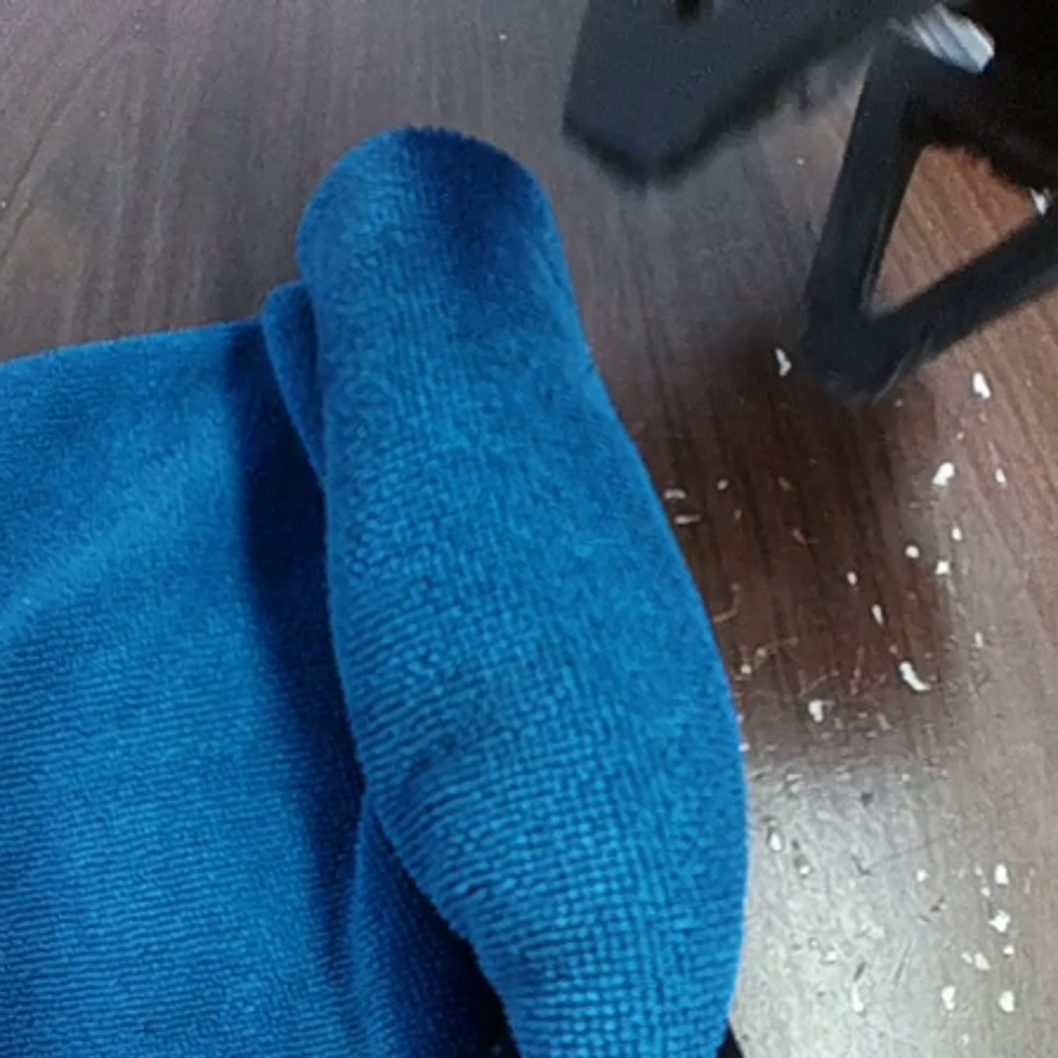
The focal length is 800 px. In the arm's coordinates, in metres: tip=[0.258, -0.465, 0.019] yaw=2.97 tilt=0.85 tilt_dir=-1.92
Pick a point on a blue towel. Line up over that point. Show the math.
Blue towel: pixel (289, 733)
Where the gripper would land: (601, 993)
Offset right in the picture ≈ -0.045 m
Offset up in the picture ≈ 0.034 m
Picture right, in the arm's axes = (cos(yaw), sin(yaw)) = (cos(2.97), sin(2.97)) = (-0.985, 0.171)
Picture up, in the arm's axes = (-sin(yaw), cos(yaw)) = (-0.171, -0.985)
Move = offset right × picture right + offset up × picture up = -0.045 × (-0.985, 0.171) + 0.034 × (-0.171, -0.985) = (0.039, -0.041) m
New position = tip + move = (0.258, -0.465) + (0.039, -0.041) = (0.297, -0.506) m
Distance to move = √(0.039² + (-0.041)²) = 0.057 m
Lined up before moving (within 0.02 m)? 0.057 ≥ 0.02, so no
